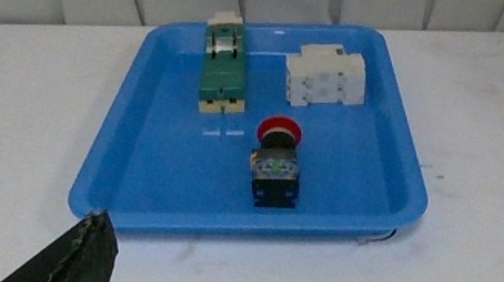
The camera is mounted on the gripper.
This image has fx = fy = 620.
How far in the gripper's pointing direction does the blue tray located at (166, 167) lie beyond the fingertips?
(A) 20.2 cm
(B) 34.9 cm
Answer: B
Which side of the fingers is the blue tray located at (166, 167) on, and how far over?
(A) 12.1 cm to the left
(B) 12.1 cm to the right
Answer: A
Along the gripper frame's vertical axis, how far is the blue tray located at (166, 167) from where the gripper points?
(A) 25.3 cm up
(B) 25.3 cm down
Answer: B
